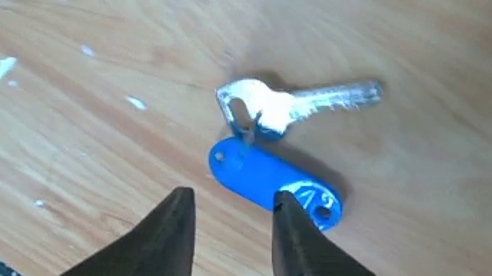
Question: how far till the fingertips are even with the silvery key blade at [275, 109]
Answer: Looks like 41 millimeters.

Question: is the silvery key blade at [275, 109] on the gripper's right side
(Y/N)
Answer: Y

